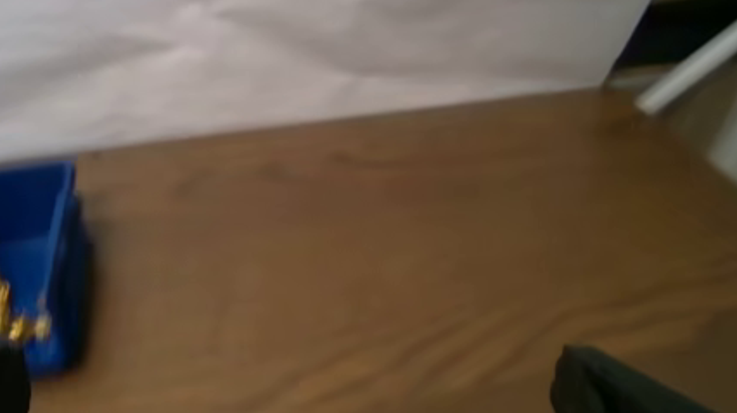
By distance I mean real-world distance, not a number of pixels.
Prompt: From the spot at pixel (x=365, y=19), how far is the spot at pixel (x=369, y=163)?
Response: approx. 5.9 in

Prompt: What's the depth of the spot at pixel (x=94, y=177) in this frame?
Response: approx. 21.7 in

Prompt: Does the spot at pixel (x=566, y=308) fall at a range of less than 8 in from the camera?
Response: no

